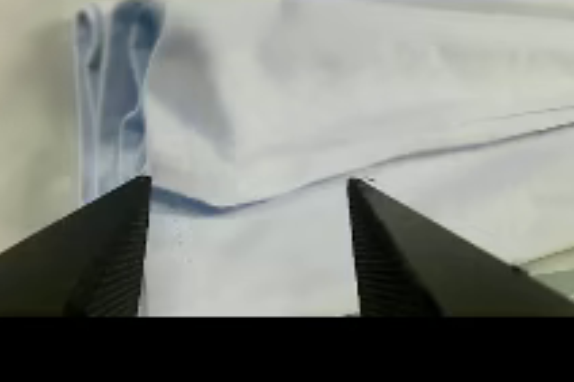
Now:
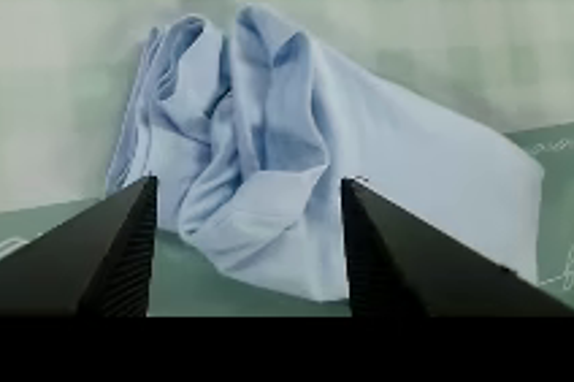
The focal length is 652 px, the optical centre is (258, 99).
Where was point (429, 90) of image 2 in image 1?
out of view
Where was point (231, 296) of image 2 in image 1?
out of view
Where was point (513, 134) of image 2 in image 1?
out of view
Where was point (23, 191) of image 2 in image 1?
[203, 290]
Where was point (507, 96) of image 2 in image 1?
out of view
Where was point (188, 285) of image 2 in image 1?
out of view
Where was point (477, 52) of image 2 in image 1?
out of view
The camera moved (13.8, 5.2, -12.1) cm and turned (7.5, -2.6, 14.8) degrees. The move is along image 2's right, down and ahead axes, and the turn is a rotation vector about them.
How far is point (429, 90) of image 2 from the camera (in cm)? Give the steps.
In image 1: out of view, so can't triangulate
Depth by eye ≈ 51.1 cm
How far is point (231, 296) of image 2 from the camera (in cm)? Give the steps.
In image 1: out of view, so can't triangulate
Depth by eye ≈ 40.2 cm
